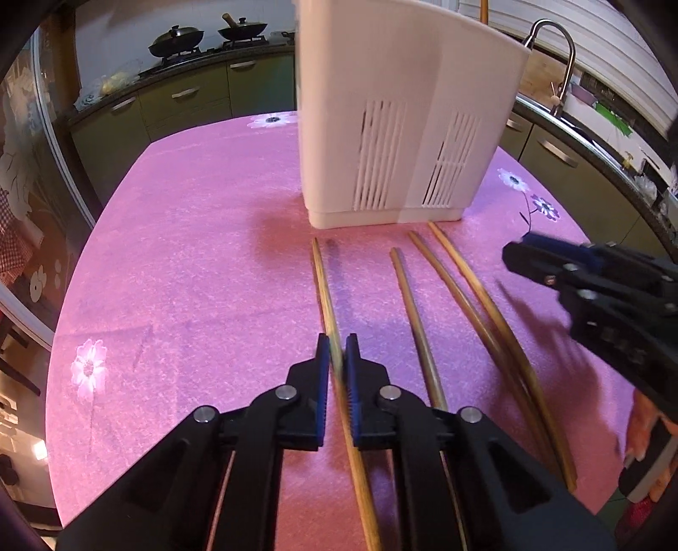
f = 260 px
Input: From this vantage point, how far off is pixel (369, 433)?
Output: roughly 66 mm
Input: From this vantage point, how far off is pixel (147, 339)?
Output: roughly 127 mm
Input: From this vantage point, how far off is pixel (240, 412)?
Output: roughly 73 mm
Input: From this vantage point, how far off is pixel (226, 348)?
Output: roughly 130 mm
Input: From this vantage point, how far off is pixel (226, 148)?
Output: roughly 271 mm
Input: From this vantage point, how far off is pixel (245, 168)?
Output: roughly 239 mm
